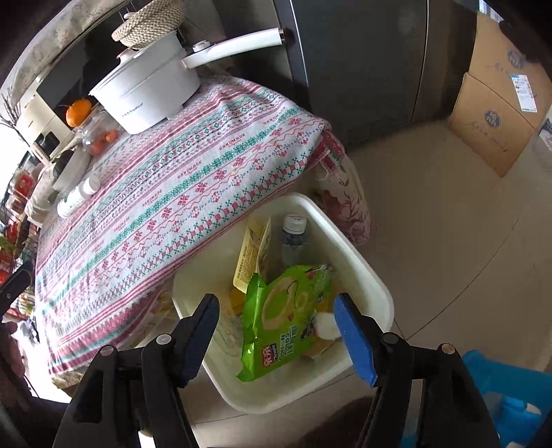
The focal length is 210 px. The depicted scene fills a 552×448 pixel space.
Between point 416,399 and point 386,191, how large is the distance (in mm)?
561

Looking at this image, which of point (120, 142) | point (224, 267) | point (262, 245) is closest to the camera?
point (262, 245)

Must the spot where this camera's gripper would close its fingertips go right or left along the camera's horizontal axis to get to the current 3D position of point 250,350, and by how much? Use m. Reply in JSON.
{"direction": "left", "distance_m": 0.031}

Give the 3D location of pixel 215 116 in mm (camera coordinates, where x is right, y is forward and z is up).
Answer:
(-107, 305, 215)

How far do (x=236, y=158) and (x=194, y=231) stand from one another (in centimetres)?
10.5

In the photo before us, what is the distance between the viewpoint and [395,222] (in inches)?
19.21

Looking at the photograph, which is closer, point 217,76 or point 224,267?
point 224,267

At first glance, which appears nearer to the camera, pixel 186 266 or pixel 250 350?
pixel 250 350

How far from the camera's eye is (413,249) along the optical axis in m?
0.455

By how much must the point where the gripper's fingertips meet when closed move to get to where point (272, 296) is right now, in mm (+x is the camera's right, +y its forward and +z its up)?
(-6, 100, -23)

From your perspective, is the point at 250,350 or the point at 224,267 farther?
the point at 224,267

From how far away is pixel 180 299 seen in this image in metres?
0.251

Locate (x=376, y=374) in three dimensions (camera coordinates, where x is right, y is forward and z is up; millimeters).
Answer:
(35, 58, -46)

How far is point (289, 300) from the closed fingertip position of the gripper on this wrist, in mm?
121

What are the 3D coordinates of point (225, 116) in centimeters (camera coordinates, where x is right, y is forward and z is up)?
(-8.3, 29.1, 20.3)

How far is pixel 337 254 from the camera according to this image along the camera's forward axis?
0.854 ft

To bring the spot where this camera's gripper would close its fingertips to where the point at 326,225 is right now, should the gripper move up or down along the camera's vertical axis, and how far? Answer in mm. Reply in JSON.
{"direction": "up", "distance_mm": 57}

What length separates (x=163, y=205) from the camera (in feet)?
0.825

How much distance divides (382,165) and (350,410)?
2.207 feet

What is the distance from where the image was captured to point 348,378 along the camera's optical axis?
391mm

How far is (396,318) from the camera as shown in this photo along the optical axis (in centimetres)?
40.8

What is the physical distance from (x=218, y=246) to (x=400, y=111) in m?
0.660

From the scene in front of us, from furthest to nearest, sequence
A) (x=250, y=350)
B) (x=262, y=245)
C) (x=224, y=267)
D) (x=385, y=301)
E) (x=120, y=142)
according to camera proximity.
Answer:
1. (x=120, y=142)
2. (x=224, y=267)
3. (x=262, y=245)
4. (x=250, y=350)
5. (x=385, y=301)

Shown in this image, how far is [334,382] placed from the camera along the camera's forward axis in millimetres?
393

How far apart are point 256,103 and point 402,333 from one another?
1.796ft

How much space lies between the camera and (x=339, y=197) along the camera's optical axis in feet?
1.024

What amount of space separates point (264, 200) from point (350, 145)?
1.472 feet
